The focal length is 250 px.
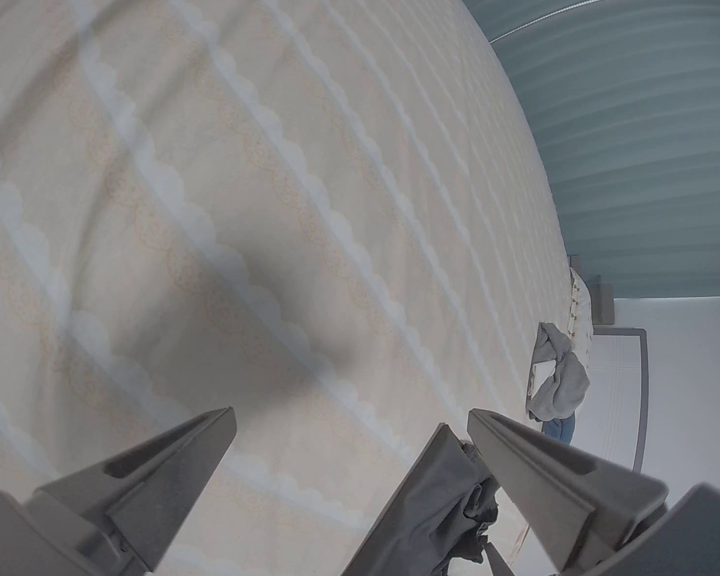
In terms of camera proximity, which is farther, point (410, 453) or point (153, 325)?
point (410, 453)

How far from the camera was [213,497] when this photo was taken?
4.13 inches

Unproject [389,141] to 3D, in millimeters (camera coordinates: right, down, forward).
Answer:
(28, -136, 215)

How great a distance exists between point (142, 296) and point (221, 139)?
9.7cm

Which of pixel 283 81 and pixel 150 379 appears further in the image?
pixel 283 81

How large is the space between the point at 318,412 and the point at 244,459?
0.183 feet

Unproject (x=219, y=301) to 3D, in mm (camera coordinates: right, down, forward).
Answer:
(-74, 7, 122)

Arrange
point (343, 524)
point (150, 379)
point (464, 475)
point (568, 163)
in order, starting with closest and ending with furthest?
1. point (150, 379)
2. point (343, 524)
3. point (464, 475)
4. point (568, 163)

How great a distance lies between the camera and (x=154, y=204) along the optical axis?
0.328 ft

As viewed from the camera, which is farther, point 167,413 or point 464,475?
point 464,475

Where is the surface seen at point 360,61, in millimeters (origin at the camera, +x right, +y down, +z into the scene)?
(3, -222, 198)

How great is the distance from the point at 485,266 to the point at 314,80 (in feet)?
0.984

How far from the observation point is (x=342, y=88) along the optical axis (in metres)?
0.181

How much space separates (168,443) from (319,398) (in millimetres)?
110

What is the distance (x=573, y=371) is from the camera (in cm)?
47.7

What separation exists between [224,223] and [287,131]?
0.259 ft

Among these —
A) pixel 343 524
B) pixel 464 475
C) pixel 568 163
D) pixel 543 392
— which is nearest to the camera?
pixel 343 524

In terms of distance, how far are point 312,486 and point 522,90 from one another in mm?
1579

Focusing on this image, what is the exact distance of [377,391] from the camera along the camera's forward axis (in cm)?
19.3

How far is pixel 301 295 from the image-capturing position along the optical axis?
0.154m

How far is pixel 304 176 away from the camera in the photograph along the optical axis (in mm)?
158

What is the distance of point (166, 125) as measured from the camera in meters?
0.101

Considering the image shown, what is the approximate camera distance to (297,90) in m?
0.154
